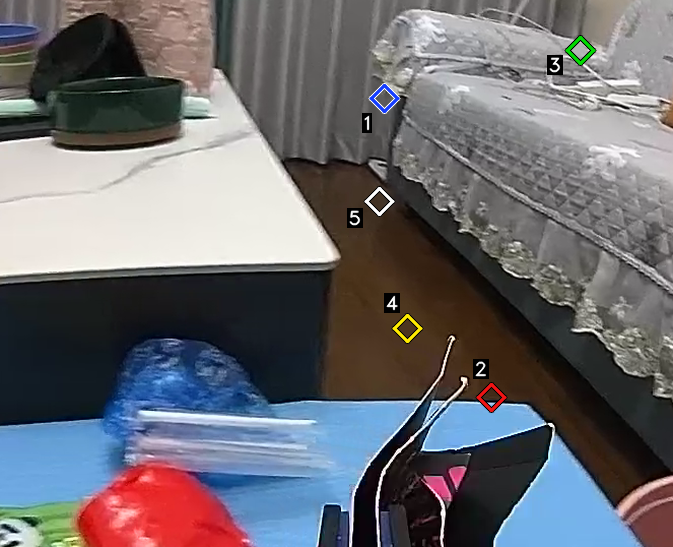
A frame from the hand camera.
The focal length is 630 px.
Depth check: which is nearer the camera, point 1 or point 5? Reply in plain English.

Weighing point 1 against point 5 for camera distance, the nearer is point 5.

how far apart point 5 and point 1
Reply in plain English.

A string stretched from point 5 to point 1 would measure 1.7 ft.

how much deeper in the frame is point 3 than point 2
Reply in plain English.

Taking point 2 as the reference, point 3 is farther away by 2.5 ft.

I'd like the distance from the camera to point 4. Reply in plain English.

Relative to the camera, point 4 sits at a depth of 3.8 ft.

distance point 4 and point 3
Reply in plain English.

Taking depth into account, point 4 and point 3 are 3.8 ft apart.

